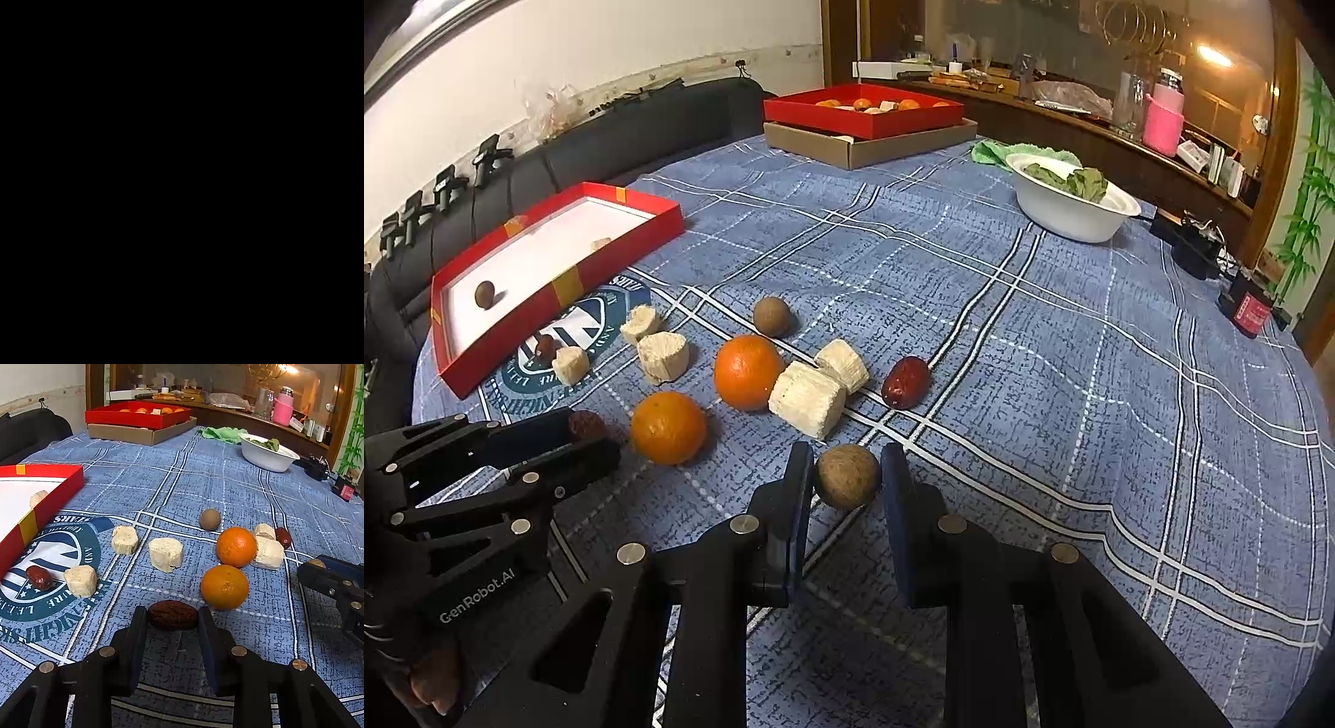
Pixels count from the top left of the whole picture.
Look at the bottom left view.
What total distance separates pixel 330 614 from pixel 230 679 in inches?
5.84

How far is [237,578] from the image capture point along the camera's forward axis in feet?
0.431

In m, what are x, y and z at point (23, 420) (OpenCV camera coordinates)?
(-0.895, -0.769, 0.741)

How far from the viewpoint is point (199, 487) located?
277 mm

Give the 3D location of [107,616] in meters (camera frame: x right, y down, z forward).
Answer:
(-0.050, 0.048, 0.126)

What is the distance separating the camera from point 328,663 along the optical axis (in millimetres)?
109

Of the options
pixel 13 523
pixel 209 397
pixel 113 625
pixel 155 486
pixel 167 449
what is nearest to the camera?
pixel 113 625

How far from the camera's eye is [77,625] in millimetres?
118

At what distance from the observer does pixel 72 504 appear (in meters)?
0.221

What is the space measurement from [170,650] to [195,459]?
1.107ft

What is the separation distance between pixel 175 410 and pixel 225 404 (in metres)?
0.484

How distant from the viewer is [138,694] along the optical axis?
9.1 centimetres

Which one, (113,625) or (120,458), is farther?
(120,458)

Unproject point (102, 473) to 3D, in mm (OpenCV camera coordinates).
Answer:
(-122, -117, 288)

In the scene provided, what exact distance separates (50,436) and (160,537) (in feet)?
4.155

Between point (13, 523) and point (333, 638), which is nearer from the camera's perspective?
point (333, 638)

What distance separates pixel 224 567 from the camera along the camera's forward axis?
13.9 cm

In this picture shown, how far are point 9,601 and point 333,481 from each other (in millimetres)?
743

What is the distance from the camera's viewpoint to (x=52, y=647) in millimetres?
101

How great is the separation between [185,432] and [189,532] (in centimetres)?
47.8

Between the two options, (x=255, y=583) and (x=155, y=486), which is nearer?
(x=255, y=583)

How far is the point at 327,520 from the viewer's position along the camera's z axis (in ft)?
0.922

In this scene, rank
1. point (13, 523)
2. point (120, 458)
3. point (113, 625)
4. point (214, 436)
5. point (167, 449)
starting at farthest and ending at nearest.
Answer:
1. point (214, 436)
2. point (167, 449)
3. point (120, 458)
4. point (13, 523)
5. point (113, 625)
